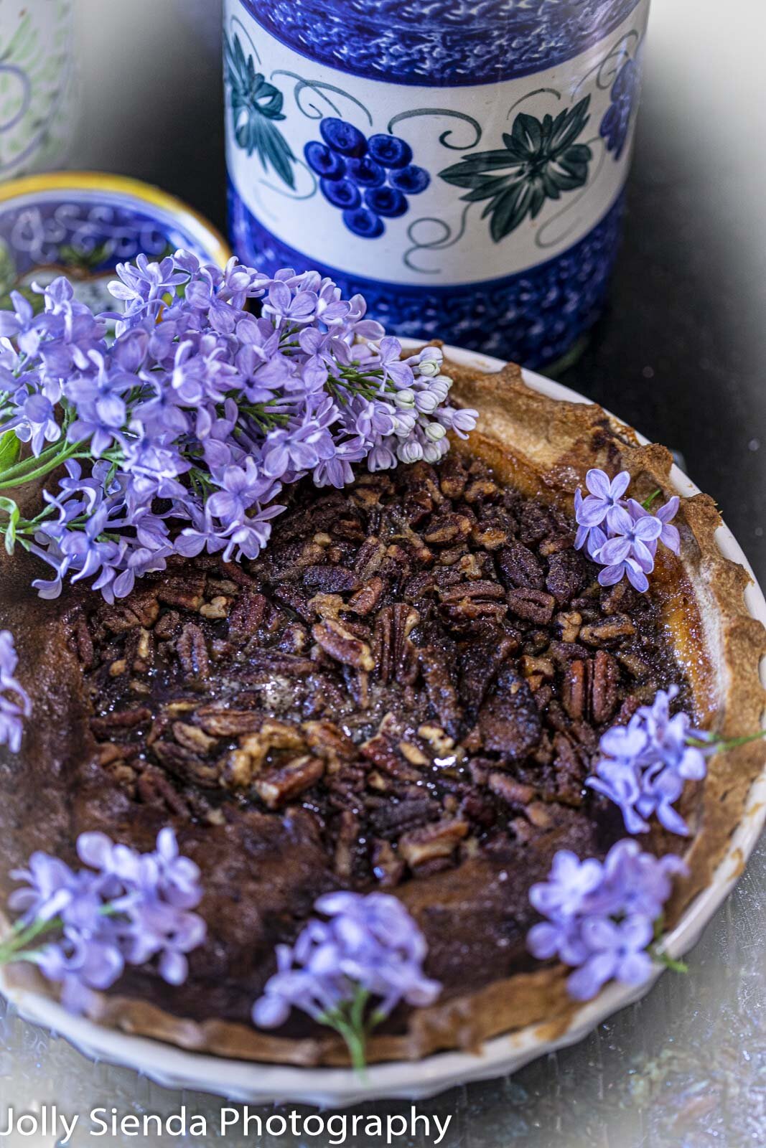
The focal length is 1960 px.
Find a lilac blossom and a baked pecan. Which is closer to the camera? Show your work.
Lilac blossom: pixel (349, 968), depth ~ 53.7 cm
Baked pecan: pixel (510, 717), depth ~ 62.3 cm
Depths: 53.7 < 62.3
Closer to the camera: lilac blossom
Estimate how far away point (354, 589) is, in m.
0.652
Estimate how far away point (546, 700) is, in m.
0.629
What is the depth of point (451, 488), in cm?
67.7
